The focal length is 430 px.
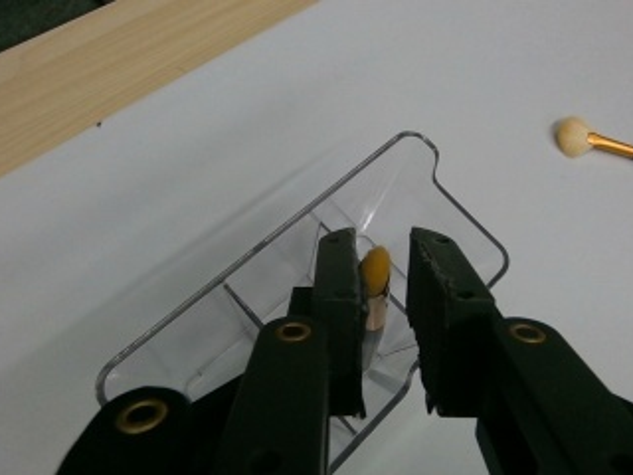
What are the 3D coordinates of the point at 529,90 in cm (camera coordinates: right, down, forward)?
(14.9, -10.3, 28.9)

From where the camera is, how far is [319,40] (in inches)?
11.35

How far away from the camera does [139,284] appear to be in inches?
8.93

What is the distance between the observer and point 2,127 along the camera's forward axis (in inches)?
10.83

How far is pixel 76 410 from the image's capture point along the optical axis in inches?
8.09

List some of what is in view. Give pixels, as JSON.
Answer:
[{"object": "clear divided organizer", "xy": [422, 161]}]

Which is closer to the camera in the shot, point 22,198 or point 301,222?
point 301,222

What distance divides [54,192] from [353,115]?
0.176m

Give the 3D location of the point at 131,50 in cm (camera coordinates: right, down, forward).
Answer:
(-12.7, -12.9, 30.3)

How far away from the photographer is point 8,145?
0.272 meters

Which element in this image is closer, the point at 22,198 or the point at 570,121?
the point at 22,198

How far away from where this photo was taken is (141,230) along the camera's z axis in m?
0.236

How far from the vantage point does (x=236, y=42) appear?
311 millimetres

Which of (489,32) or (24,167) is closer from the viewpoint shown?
(24,167)

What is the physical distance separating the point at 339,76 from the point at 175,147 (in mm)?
114

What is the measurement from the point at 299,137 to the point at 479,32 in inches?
6.34

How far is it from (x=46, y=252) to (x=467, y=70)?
280 millimetres

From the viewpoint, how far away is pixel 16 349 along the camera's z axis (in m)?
0.213
